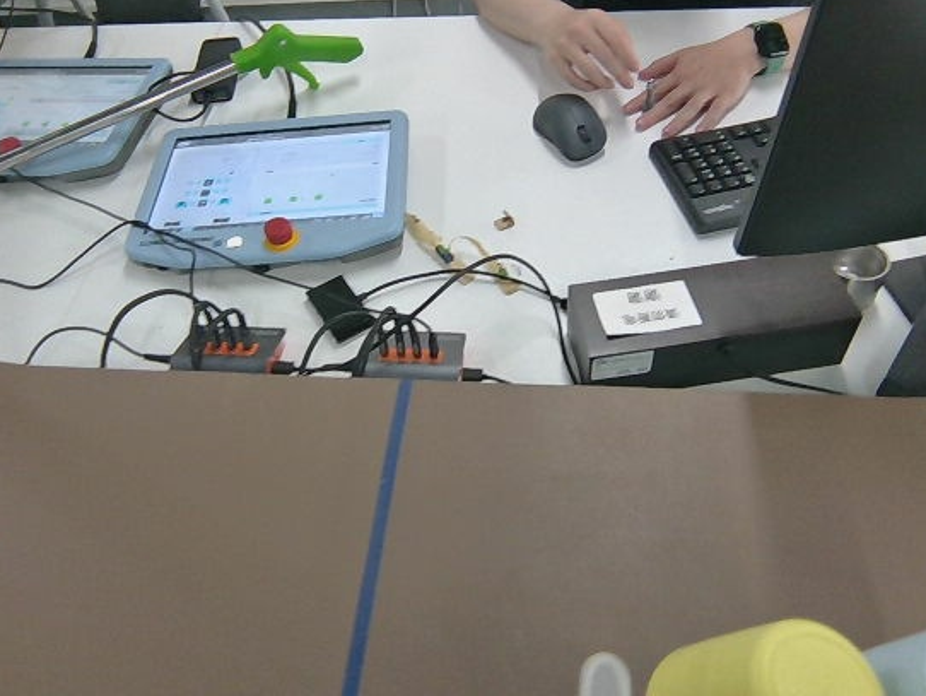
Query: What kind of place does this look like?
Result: An office or lab workspace
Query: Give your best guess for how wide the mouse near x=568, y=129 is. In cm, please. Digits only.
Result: 6.4
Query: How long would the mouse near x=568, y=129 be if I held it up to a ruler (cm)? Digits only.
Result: 9.4
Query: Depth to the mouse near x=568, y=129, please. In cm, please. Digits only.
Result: 89.3
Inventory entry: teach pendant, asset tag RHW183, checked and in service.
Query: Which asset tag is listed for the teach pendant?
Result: The asset tag listed is RHW183.
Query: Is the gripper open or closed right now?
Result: I can't tell, because no gripper jaws are clearly visible in the photo.
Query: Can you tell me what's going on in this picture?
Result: Beyond a brown surface with a blue stripe, a white table holds touchscreen devices, cables, a mouse and a keyboard, and a person's hands rest near a monitor.
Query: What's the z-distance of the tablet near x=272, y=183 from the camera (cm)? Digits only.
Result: 87.2
